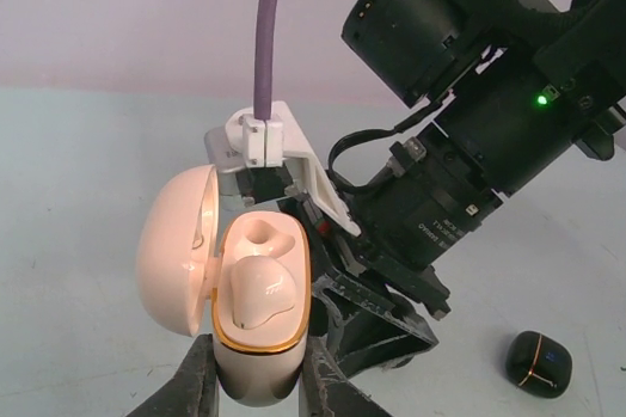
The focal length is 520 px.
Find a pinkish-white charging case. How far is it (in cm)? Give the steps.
Position in the image: (251, 278)
Edge pixels: (156, 199), (304, 350)
Span in pixels = sqrt((304 - 156)**2 + (350 - 199)**2) = 211 px
True span ~ 4.9 cm
Distance from the camera = focal length * true span / span in pixels = 520 * 4.9 / 211 = 12.1 cm
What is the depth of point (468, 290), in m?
0.45
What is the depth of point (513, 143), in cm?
23.6
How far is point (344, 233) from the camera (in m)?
0.25
